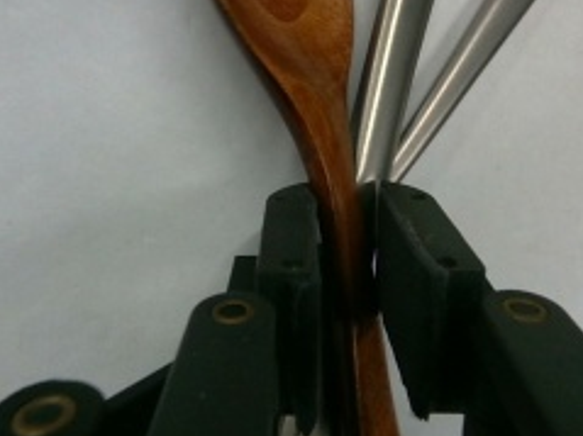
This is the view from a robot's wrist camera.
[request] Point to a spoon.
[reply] (303, 32)
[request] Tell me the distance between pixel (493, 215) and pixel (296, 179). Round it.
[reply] 2 inches
